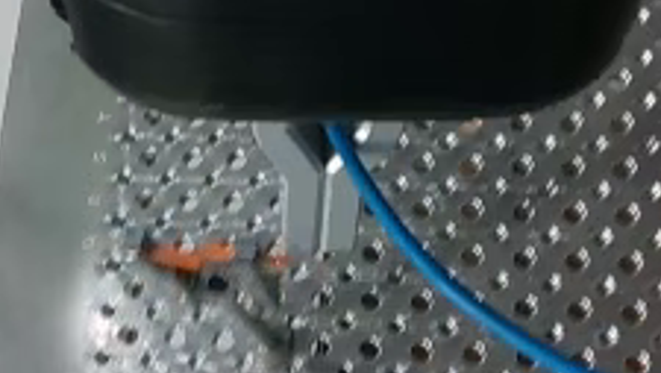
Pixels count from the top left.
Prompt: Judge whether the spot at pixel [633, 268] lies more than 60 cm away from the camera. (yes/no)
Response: No.

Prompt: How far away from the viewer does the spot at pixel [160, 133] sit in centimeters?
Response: Around 39.5 cm.

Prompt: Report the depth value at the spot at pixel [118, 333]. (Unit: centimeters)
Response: Around 36.8 cm.

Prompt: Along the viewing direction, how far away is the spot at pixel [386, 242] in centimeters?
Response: Around 37.4 cm.

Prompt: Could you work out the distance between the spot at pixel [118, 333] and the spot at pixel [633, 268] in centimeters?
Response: Around 20.9 cm.

